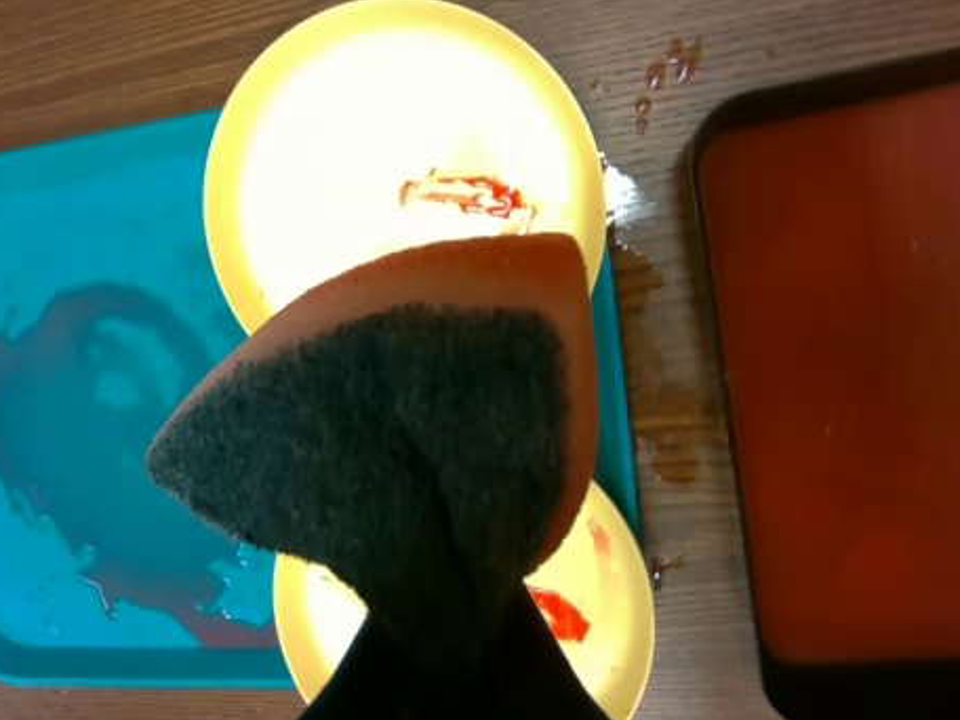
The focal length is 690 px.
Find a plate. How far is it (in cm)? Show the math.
Location: (401, 91)
Opposite edges: (208, 176), (591, 133)
Apparent size = √((591 − 208)² + (176 − 133)²) = 385 px
Physical size ≈ 17.5 cm
Depth = focal length × physical size ÷ apparent size = 690 × 17.5 ÷ 385 = 31.4 cm
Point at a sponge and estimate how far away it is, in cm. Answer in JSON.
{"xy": [382, 441], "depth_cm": 8.3}
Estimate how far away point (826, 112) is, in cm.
28.8
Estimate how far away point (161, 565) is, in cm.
38.9
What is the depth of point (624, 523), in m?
0.312
